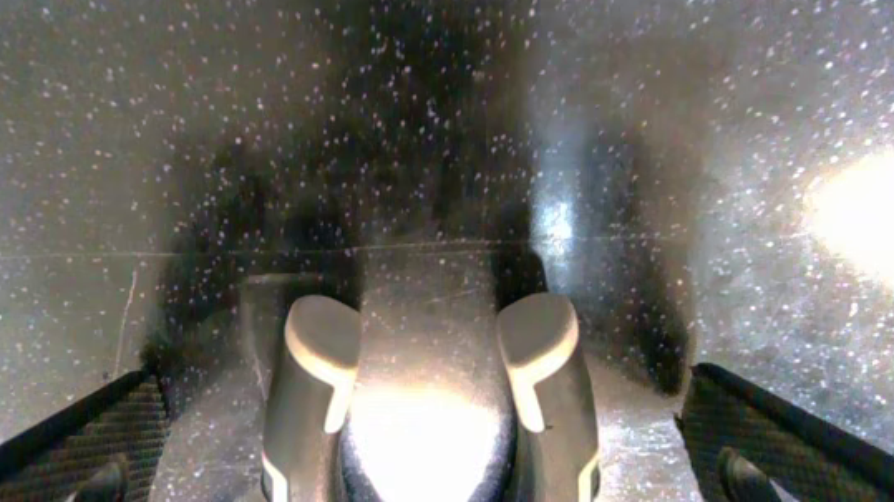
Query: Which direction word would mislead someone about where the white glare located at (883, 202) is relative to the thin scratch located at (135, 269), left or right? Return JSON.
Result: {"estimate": "left"}
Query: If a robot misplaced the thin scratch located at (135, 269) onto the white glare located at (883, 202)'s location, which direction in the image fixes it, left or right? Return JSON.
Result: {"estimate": "left"}
